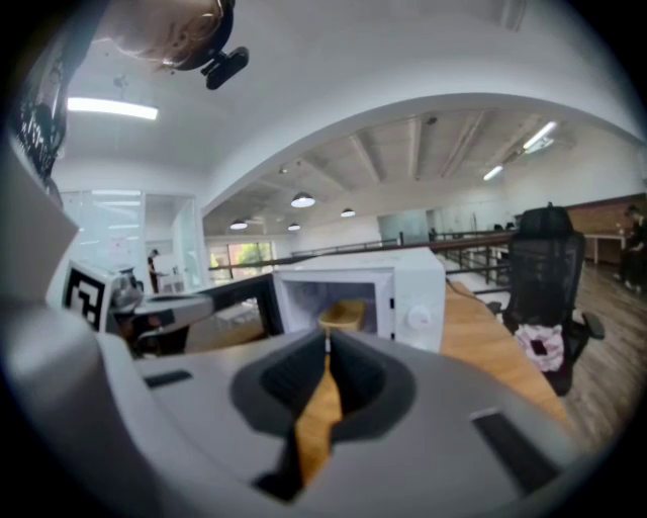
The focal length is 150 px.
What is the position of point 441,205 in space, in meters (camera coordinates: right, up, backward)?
(3.890, 1.635, -4.409)

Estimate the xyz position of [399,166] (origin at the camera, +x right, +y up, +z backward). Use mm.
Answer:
(2282, 2781, -4213)

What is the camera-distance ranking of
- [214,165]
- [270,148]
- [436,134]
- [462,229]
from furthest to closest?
[462,229], [436,134], [214,165], [270,148]

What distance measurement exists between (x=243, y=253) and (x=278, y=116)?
5.20 meters

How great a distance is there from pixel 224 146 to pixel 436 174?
6168 mm

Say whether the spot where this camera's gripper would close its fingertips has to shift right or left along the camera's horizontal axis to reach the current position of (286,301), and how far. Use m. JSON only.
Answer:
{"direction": "left", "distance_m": 0.120}

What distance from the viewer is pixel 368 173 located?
4.63m

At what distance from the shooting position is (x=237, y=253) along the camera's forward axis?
17.474ft

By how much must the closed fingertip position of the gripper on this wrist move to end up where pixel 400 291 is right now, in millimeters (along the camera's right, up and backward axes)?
(127, -11, -128)

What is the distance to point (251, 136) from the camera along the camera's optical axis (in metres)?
1.65

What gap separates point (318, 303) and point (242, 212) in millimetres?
5847

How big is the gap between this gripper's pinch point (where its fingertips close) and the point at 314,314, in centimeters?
49.3

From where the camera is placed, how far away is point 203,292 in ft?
0.91

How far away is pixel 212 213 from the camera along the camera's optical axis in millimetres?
4399

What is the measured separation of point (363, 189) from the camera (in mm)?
5432

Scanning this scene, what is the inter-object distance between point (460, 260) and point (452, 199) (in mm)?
2681

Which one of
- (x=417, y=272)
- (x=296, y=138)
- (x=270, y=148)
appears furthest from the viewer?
(x=270, y=148)

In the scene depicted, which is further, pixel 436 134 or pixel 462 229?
pixel 462 229

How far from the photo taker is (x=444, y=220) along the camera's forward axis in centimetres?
445.4

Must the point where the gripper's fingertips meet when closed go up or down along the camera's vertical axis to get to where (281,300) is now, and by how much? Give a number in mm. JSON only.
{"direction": "down", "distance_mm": 90}

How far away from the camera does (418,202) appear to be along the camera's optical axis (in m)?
4.73

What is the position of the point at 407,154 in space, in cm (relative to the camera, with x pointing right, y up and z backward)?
(228.1, 284.6, -361.6)

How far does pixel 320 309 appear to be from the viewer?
601mm

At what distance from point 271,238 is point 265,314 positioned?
6143 millimetres

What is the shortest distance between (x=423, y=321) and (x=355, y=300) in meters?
0.32

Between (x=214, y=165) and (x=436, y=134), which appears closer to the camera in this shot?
(x=214, y=165)
